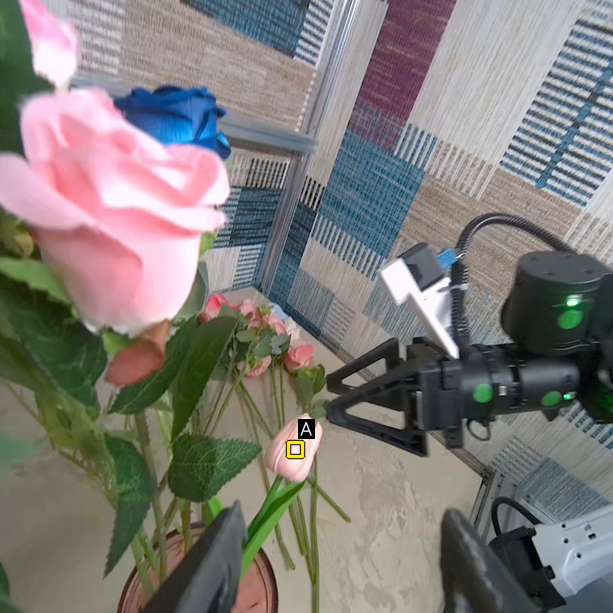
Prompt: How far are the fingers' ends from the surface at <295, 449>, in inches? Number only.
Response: 6.6

